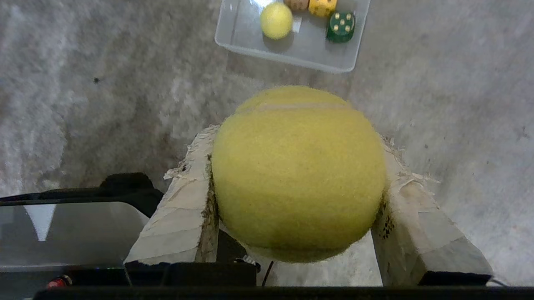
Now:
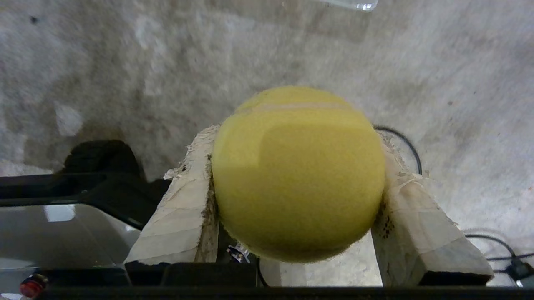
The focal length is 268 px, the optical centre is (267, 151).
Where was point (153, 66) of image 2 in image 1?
[181, 114]
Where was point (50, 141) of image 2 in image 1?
[84, 176]
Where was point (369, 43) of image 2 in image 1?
[353, 99]
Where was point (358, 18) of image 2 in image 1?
[343, 81]
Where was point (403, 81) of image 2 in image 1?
[384, 128]
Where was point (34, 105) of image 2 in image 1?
[79, 145]
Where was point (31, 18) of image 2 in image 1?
[95, 79]
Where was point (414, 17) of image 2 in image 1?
[386, 80]
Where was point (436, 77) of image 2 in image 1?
[410, 125]
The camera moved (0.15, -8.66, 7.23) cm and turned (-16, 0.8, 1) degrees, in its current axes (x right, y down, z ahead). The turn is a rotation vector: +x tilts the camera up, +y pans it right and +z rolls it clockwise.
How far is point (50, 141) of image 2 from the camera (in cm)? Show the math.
In image 1: (84, 176)
Lens distortion: small
Corrected for the turn = (84, 176) rotated by (16, -0.8, -1) degrees = (76, 104)
Shift in y = 104 - 141 = -37 px
Pixels from centre = 104 - 151 = -47 px
Depth = (focal length · move down - pixels from centre · move ahead) / shift = (268 · (-8.66) - (-47) · 7.23) / (-37) = (-2320.88 - (-339.81)) / (-37) = -1981.07 / (-37) = 53.5 cm
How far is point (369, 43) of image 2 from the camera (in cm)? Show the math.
In image 1: (353, 99)
Lens distortion: small
Corrected for the turn = (353, 99) rotated by (16, -0.8, -1) degrees = (356, 13)
Shift in y = 13 - 43 = -30 px
Pixels from centre = 13 - 151 = -138 px
Depth = (focal length · move down - pixels from centre · move ahead) / shift = (268 · (-8.66) - (-138) · 7.23) / (-30) = (-2320.88 - (-997.74)) / (-30) = -1323.14 / (-30) = 44.1 cm
